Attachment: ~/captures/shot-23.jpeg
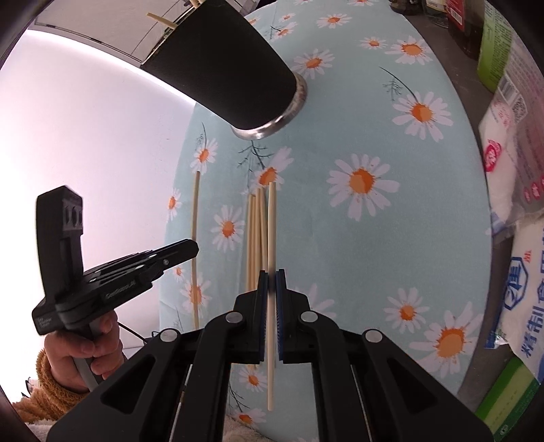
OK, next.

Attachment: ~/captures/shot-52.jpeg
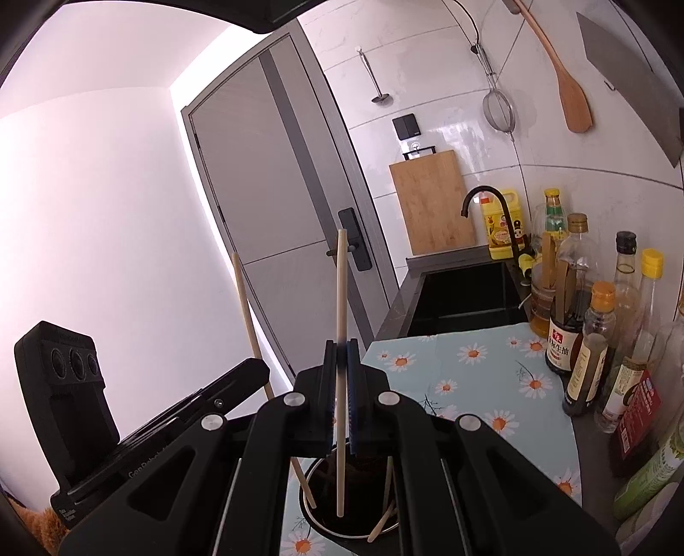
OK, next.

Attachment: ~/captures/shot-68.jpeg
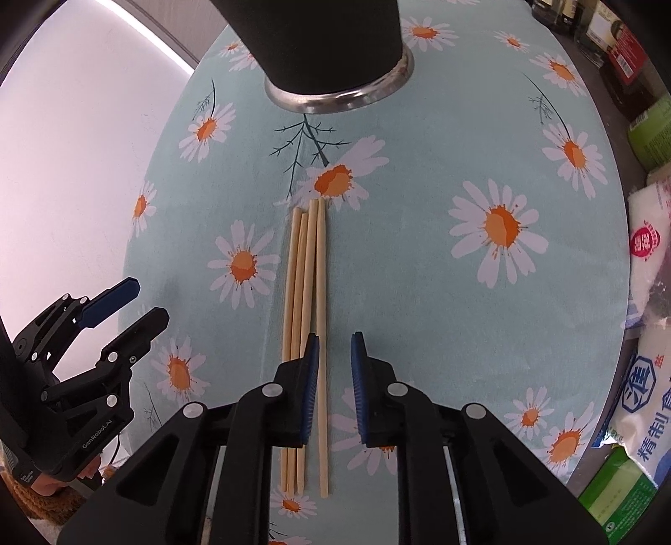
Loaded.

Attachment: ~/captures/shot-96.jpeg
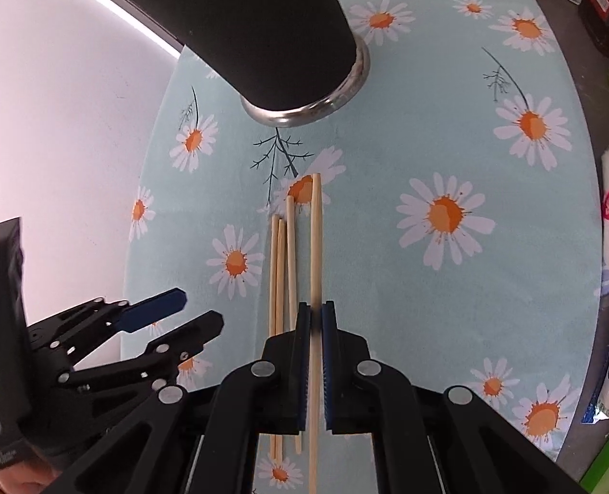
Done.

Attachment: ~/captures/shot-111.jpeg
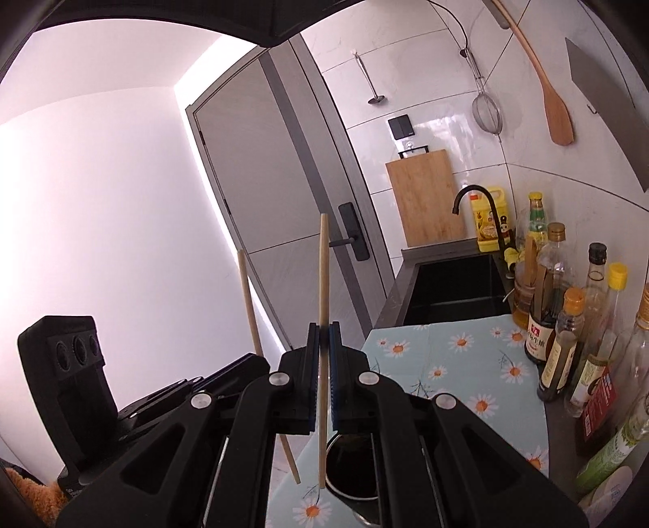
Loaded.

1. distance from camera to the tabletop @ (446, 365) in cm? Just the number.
44.3
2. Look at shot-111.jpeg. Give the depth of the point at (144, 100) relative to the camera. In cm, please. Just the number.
100.2
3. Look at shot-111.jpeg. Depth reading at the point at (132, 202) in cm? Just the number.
102.0
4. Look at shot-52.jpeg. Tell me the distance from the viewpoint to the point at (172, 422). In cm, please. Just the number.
8.6
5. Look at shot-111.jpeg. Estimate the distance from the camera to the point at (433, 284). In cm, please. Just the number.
94.7
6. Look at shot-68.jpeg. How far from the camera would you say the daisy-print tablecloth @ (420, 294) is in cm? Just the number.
12.8
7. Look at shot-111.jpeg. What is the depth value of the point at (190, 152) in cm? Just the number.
133.6
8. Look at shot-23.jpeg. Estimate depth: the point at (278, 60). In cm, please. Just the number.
17.2
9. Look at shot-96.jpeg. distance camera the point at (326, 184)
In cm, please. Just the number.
20.2
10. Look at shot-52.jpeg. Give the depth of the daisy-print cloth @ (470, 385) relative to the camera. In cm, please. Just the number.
39.6
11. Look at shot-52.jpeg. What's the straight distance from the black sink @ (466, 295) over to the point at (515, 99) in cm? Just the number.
70.5
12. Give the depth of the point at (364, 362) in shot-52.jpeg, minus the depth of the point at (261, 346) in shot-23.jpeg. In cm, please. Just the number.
51.5
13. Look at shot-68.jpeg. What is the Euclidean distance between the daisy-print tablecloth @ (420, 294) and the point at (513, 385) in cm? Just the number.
7.9
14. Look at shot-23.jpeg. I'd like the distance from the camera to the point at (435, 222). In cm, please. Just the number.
12.5
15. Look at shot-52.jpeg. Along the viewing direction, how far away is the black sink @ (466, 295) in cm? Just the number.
90.0
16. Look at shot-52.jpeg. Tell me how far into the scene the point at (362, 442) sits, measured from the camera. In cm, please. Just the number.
6.5
